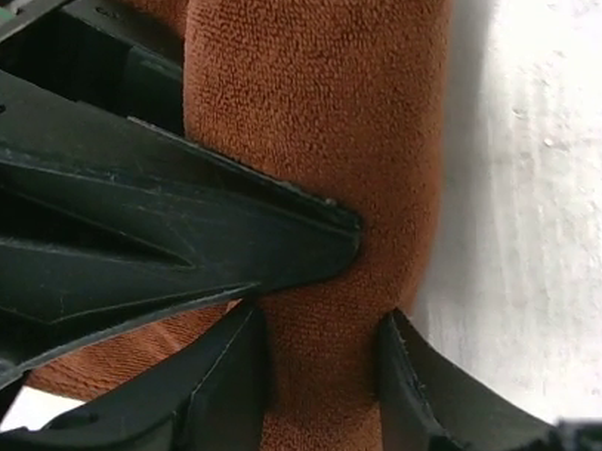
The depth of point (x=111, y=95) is 152 mm.
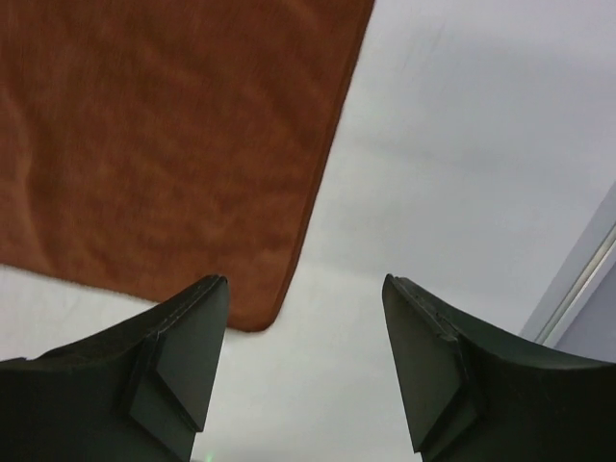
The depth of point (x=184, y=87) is 235 mm.
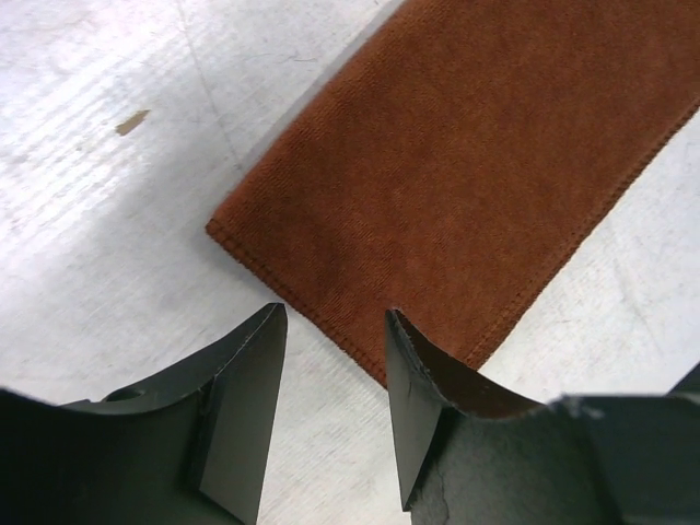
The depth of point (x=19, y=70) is 129 mm.
